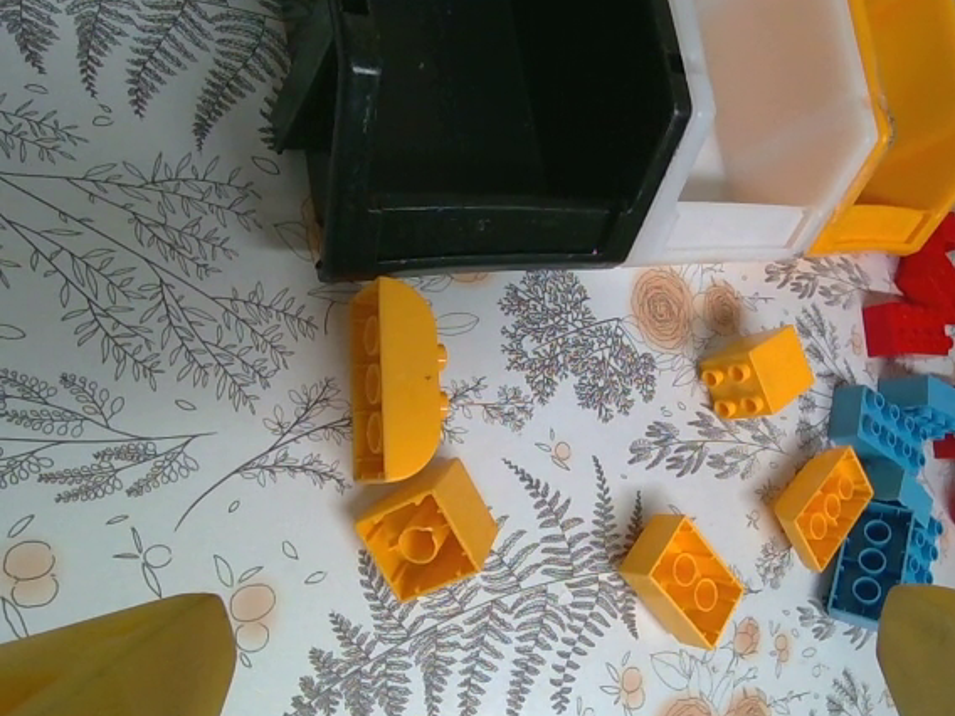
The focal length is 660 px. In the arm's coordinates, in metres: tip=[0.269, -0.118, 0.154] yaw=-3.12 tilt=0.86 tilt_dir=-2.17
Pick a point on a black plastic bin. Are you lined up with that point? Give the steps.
Black plastic bin: pixel (488, 121)
Going straight down, the gripper lands at: (306, 568)
Gap right in the picture: about 0.059 m
Gap up in the picture: about 0.175 m
Picture right, in the arm's axes = (cos(yaw), sin(yaw)) = (cos(-3.12), sin(-3.12)) = (-1.000, -0.022)
Picture up, in the arm's axes = (-sin(yaw), cos(yaw)) = (0.022, -1.000)
Move = gap right * picture right + gap up * picture up = 0.059 * (-1.000, -0.022) + 0.175 * (0.022, -1.000) = (-0.055, -0.176) m
Target = tip + move = (0.269, -0.118) + (-0.055, -0.176) = (0.214, -0.294) m
Distance to move = sqrt((-0.055)^2 + (-0.176)^2) = 0.184 m
Lined up (within 0.02 m)? 0.184 >= 0.02, so no
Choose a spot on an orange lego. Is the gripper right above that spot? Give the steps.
Orange lego: pixel (678, 575)
Going straight down, the gripper lands at: (306, 568)
Gap right in the picture: about 0.149 m
Gap up in the picture: about -0.008 m
Picture right, in the arm's axes = (cos(yaw), sin(yaw)) = (cos(-3.12), sin(-3.12)) = (-1.000, -0.022)
Picture up, in the arm's axes = (-sin(yaw), cos(yaw)) = (0.022, -1.000)
Move = gap right * picture right + gap up * picture up = 0.149 * (-1.000, -0.022) + (-0.008) * (0.022, -1.000) = (-0.149, 0.005) m
Target = tip + move = (0.269, -0.118) + (-0.149, 0.005) = (0.120, -0.113) m
Distance to move = sqrt((-0.149)^2 + 0.005^2) = 0.149 m
Lined up (within 0.02 m)? 0.149 >= 0.02, so no
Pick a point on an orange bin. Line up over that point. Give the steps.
Orange bin: pixel (913, 41)
Going straight down, the gripper lands at: (306, 568)
Gap right in the picture: about 0.307 m
Gap up in the picture: about 0.285 m
Picture right, in the arm's axes = (cos(yaw), sin(yaw)) = (cos(-3.12), sin(-3.12)) = (-1.000, -0.022)
Picture up, in the arm's axes = (-sin(yaw), cos(yaw)) = (0.022, -1.000)
Move = gap right * picture right + gap up * picture up = 0.307 * (-1.000, -0.022) + 0.285 * (0.022, -1.000) = (-0.301, -0.292) m
Target = tip + move = (0.269, -0.118) + (-0.301, -0.292) = (-0.032, -0.410) m
Distance to move = sqrt((-0.301)^2 + (-0.292)^2) = 0.419 m
Lined up before the move (within 0.02 m)? 0.419 >= 0.02, so no
